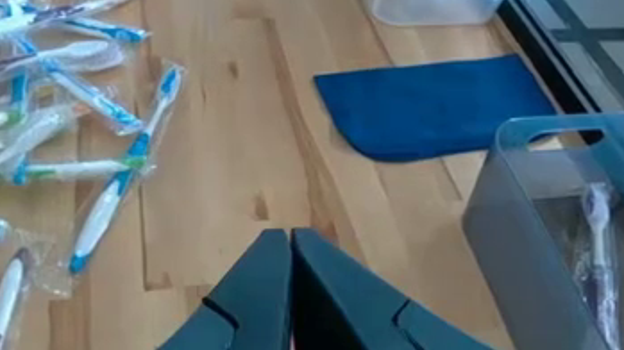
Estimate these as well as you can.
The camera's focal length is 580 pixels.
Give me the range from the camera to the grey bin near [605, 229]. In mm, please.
Roughly 432 mm from the viewpoint.

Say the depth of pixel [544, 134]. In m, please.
0.398 m or so.

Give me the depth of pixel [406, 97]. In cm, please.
I'd estimate 49.7 cm.

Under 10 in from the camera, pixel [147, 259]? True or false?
false

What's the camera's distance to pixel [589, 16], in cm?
Approximately 216.8 cm.

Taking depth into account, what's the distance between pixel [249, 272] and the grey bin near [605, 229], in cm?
The distance is about 40.7 cm.

